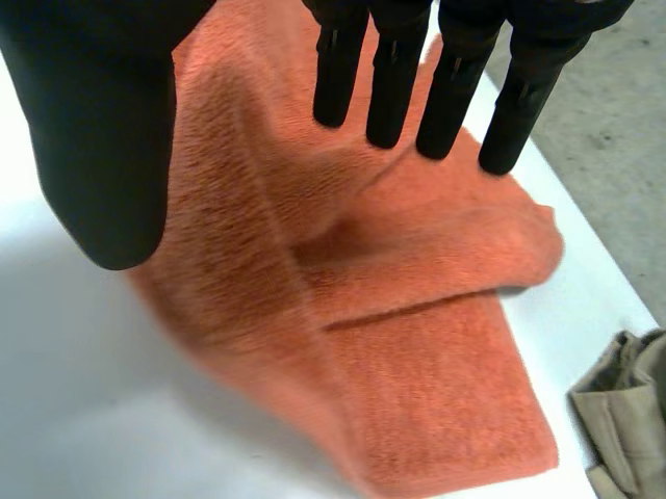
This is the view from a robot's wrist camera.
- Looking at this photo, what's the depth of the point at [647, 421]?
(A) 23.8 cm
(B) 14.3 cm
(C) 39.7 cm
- (A)
